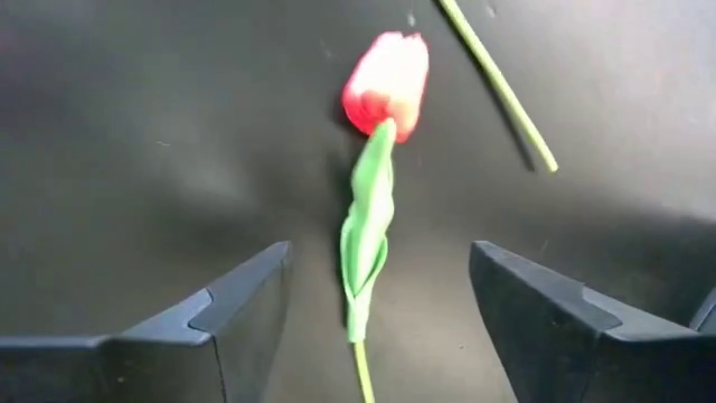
In reality, the red tulip near <386, 82> is 33 mm wide.
